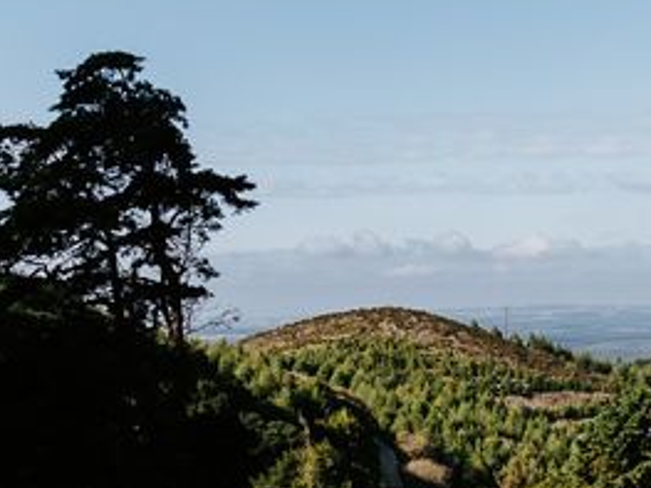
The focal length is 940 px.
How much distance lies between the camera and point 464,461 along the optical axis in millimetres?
44019

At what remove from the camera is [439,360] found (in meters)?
54.3

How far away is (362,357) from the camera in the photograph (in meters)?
53.7

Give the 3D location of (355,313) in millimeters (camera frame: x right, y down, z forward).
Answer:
(1967, 4466, 60964)

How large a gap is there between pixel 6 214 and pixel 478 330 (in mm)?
51996

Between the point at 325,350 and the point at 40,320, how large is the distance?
4642 cm

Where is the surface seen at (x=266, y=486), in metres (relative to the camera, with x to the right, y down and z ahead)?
(-2.02, 8.37, 32.98)

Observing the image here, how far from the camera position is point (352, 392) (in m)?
49.4

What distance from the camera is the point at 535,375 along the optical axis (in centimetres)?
5341

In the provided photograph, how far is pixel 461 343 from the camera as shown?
57.3 m

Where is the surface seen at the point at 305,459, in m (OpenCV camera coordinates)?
(-0.68, 7.76, 34.33)

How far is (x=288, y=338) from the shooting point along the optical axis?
5990 centimetres

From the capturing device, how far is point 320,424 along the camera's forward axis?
1518 inches

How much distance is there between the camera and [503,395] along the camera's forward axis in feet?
165

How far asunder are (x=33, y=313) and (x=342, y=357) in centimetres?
4492

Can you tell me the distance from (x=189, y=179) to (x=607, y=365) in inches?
2144
